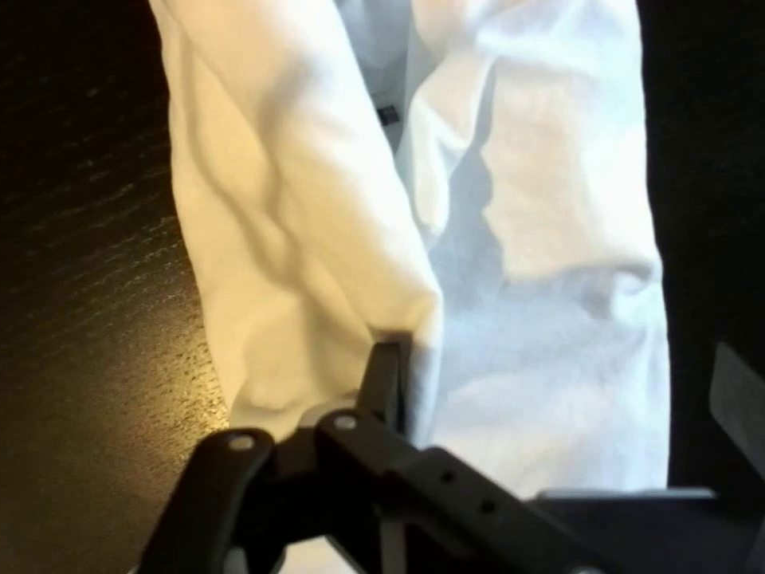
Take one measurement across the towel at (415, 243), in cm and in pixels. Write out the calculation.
Physical span ~ 14.9 cm
Edges: (189, 256), (652, 230)
Span in pixels = sqrt((652 - 189)**2 + (256 - 230)**2) = 464 px
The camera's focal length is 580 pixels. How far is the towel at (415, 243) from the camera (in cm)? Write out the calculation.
Distance from the camera = focal length * physical span / span in pixels = 580 * 14.9 / 464 = 18.6 cm
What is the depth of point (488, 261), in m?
0.189
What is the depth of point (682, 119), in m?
0.218
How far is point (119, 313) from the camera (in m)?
0.225
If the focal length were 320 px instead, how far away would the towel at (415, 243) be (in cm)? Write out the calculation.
Distance from the camera = focal length * physical span / span in pixels = 320 * 14.9 / 464 = 10.3 cm
